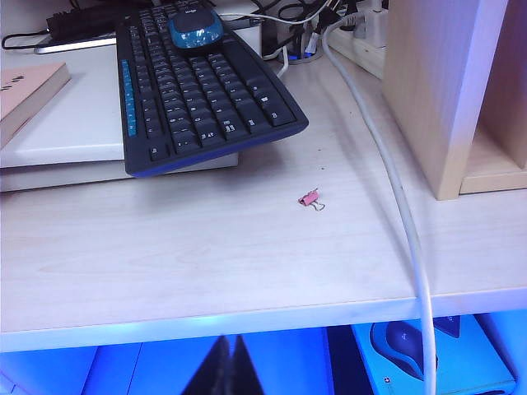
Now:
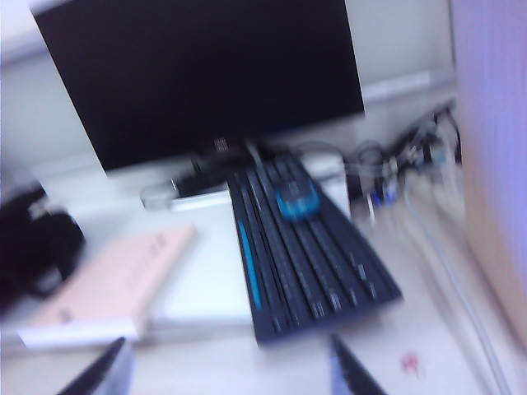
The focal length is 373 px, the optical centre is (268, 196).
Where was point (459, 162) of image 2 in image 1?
[385, 8]
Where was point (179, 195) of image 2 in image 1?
[53, 41]
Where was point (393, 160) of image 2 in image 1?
[315, 14]
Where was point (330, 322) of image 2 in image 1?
[220, 148]
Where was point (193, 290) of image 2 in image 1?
[56, 132]
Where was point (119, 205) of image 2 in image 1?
out of view
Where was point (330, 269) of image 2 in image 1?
[227, 98]
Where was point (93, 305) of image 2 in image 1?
out of view
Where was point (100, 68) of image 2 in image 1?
out of view
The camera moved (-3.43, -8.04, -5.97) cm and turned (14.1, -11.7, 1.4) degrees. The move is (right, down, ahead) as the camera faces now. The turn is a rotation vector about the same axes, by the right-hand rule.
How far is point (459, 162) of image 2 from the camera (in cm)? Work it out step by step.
In image 1: (385, 8)
Lens distortion: small
Without the rotation = (385, 8) rotated by (-14.1, 11.7, -1.4) degrees = (457, 98)
Parallax in y = 98 - 162 = -64 px
Pixels from centre = 98 - 196 = -98 px
Depth = (focal length × move down - pixels from centre × move ahead) / parallax = (373 × (-8.04) - (-98) × (-5.97)) / (-64) = (-2998.92 - 585.06) / (-64) = -3583.98 / (-64) = 56.0 cm
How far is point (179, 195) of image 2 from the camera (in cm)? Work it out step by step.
In image 1: (53, 41)
Lens distortion: small
Without the rotation = (53, 41) rotated by (-14.1, 11.7, -1.4) degrees = (153, 153)
Parallax in y = 153 - 195 = -42 px
Pixels from centre = 153 - 196 = -43 px
Depth = (focal length × move down - pixels from centre × move ahead) / parallax = (373 × (-8.04) - (-43) × (-5.97)) / (-42) = (-2998.92 - 256.71) / (-42) = -3255.63 / (-42) = 77.5 cm
